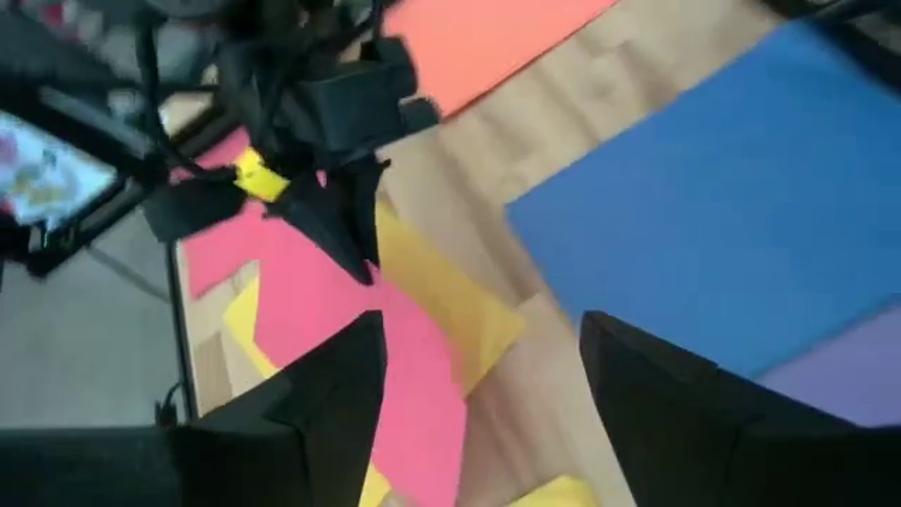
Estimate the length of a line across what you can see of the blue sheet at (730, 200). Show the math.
Real size ~ 23.6 cm
Opposite edges: (669, 107), (822, 340)
Apparent size = sqrt((822 - 669)**2 + (340 - 107)**2) = 279 px
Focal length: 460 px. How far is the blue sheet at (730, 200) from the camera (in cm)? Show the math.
Depth = focal length * real size / apparent size = 460 * 23.6 / 279 = 38.9 cm
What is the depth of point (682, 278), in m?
0.38
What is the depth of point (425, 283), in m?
0.47
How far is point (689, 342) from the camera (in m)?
0.36
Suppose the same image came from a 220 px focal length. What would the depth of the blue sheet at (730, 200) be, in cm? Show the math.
Depth = focal length * real size / apparent size = 220 * 23.6 / 279 = 18.6 cm
